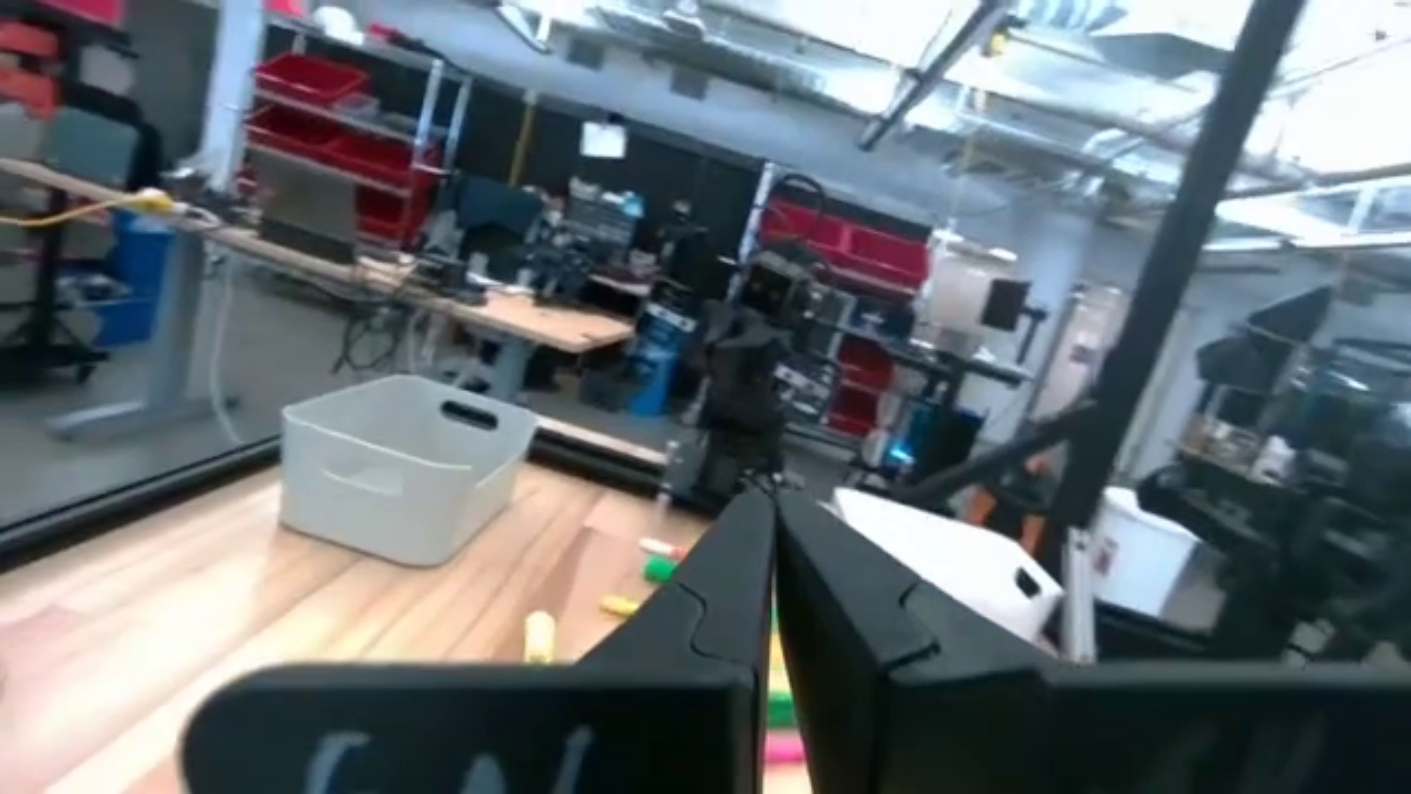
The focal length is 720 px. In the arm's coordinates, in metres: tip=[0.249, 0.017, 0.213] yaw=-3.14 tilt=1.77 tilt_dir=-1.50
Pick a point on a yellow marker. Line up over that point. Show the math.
Yellow marker: at (541, 620)
Spot straight below the gripper: below the picture
Gap right in the picture ≈ -0.063 m
Gap up in the picture ≈ 0.323 m
Picture right, in the arm's axes = (cos(yaw), sin(yaw)) = (cos(-3.14), sin(-3.14)) = (-1.000, -0.002)
Picture up, in the arm's axes = (-sin(yaw), cos(yaw)) = (0.002, -1.000)
Move = gap right · picture right + gap up · picture up = -0.063 · (-1.000, -0.002) + 0.323 · (0.002, -1.000) = (0.064, -0.323) m
Goal = tip + move = (0.249, 0.017) + (0.064, -0.323) = (0.313, -0.306) m
Length of the move = √(0.064² + (-0.323)²) = 0.329 m
Already lined up (within 0.02 m)? 0.329 ≥ 0.02, so no
